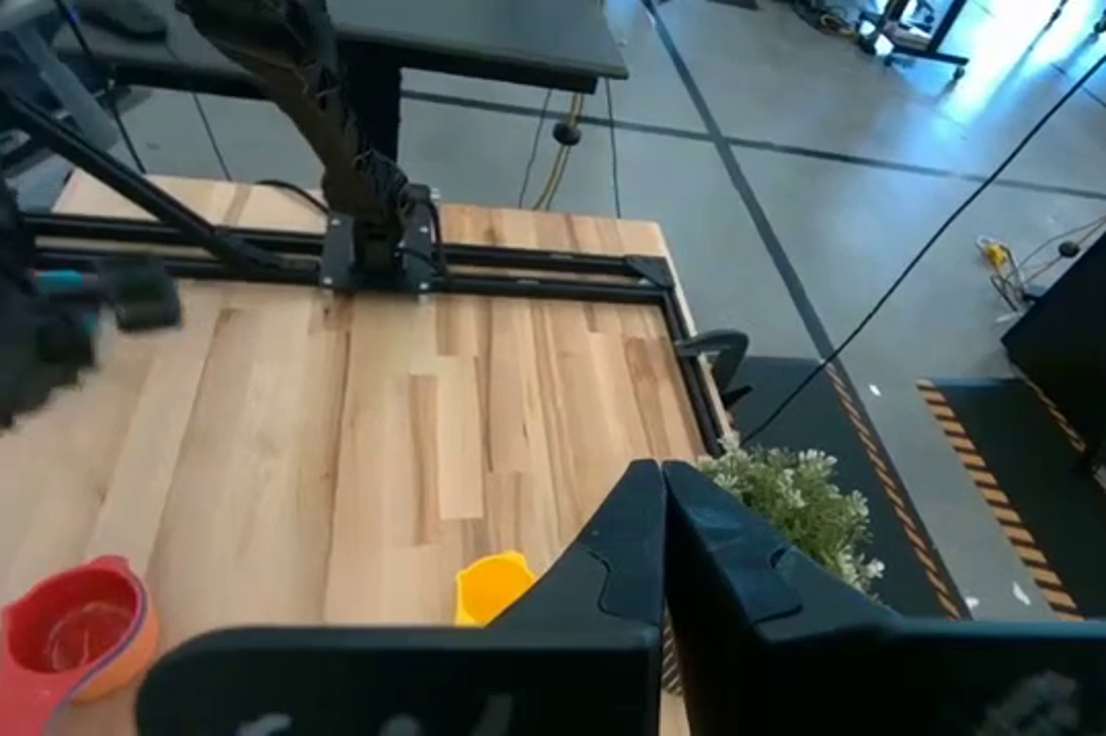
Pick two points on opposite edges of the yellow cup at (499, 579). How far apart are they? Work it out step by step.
Actual span: about 7.0 cm
Edge pixels: (456, 609), (526, 562)
Apparent span = sqrt((526 - 456)^2 + (609 - 562)^2) = 84 px
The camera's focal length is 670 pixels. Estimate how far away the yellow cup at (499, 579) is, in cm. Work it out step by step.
Distance = focal length * actual span / apparent span = 670 * 7.0 / 84 = 55.8 cm
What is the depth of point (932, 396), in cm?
229.0
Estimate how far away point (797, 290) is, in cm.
253.3
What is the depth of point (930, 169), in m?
3.555
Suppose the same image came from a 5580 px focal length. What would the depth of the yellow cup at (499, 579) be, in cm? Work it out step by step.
Distance = focal length * actual span / apparent span = 5580 * 7.0 / 84 = 465.0 cm
